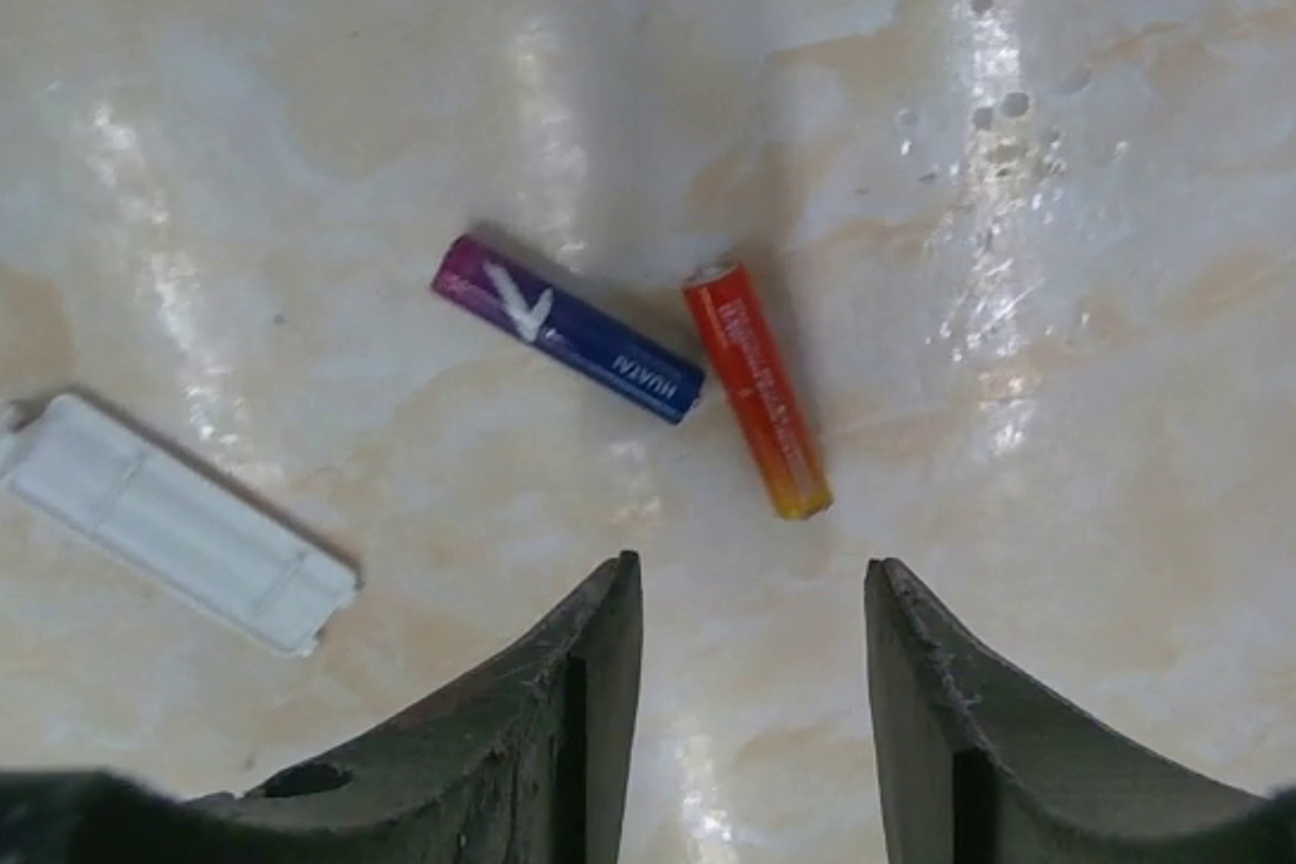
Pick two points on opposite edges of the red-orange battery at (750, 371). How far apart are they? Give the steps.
Actual size ~ 4.4 cm
Opposite edges: (708, 268), (809, 516)
Apparent size = sqrt((809 - 708)**2 + (516 - 268)**2) = 268 px
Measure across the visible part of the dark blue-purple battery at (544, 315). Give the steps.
Actual size ~ 4.3 cm
Opposite edges: (444, 258), (693, 401)
Apparent size = sqrt((693 - 444)**2 + (401 - 258)**2) = 287 px
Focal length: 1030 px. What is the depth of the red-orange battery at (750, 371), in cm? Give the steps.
Depth = focal length * actual size / apparent size = 1030 * 4.4 / 268 = 16.9 cm
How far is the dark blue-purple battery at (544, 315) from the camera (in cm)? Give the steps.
Depth = focal length * actual size / apparent size = 1030 * 4.3 / 287 = 15.4 cm
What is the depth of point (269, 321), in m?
0.162
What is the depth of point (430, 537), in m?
0.179
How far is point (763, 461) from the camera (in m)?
0.167
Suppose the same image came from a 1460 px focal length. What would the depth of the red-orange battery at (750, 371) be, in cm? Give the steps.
Depth = focal length * actual size / apparent size = 1460 * 4.4 / 268 = 24.0 cm
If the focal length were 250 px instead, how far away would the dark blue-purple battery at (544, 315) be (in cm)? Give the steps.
Depth = focal length * actual size / apparent size = 250 * 4.3 / 287 = 3.7 cm
